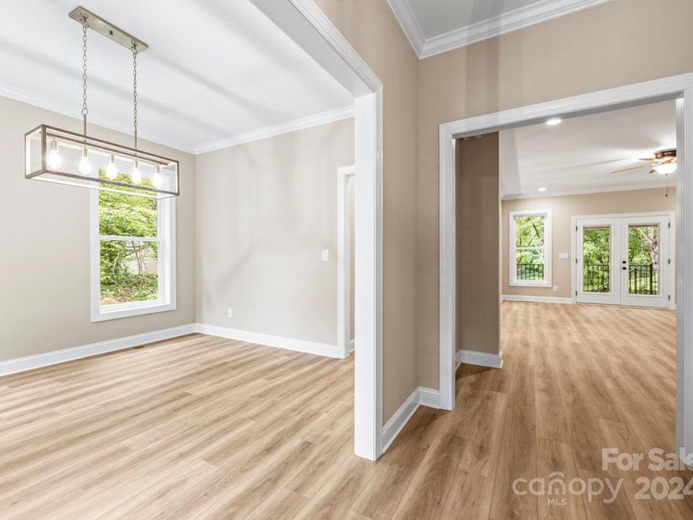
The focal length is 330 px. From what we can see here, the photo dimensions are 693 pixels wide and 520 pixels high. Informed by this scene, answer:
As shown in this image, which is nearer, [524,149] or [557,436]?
[557,436]

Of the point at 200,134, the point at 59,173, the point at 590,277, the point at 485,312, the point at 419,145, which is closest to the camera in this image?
the point at 59,173

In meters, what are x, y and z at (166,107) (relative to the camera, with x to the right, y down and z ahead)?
(-1.98, -1.67, 3.57)

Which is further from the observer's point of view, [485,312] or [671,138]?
[671,138]

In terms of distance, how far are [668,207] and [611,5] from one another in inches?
291

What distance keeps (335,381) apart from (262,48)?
2.89 metres

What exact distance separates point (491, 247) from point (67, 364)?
4720 mm

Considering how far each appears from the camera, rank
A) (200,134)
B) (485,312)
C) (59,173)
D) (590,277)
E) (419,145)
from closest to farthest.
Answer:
(59,173) → (419,145) → (485,312) → (200,134) → (590,277)

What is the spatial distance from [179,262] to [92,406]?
8.28 ft

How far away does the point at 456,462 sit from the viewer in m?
1.88

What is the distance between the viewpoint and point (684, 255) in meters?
1.86

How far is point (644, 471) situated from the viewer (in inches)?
72.6

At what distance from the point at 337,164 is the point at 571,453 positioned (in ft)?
10.7

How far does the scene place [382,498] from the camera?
1605 mm

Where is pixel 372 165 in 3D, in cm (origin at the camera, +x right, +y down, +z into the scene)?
(15, -54, 191)

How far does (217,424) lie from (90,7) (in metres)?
2.92

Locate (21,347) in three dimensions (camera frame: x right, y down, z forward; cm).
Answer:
(-328, 88, 323)

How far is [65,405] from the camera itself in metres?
2.55

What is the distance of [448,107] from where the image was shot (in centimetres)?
254

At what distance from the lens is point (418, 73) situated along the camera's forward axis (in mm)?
2674

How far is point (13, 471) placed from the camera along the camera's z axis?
1.78 meters

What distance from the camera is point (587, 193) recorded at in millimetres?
7958

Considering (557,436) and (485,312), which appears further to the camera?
(485,312)
